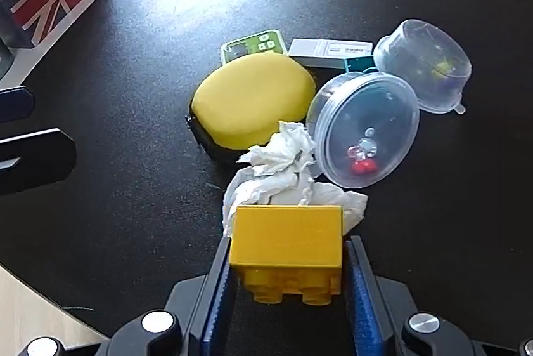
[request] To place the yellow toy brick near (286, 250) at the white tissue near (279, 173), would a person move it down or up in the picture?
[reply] up
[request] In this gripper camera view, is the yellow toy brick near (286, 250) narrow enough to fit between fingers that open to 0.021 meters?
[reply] No
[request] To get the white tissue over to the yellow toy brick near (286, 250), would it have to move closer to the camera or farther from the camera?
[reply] closer
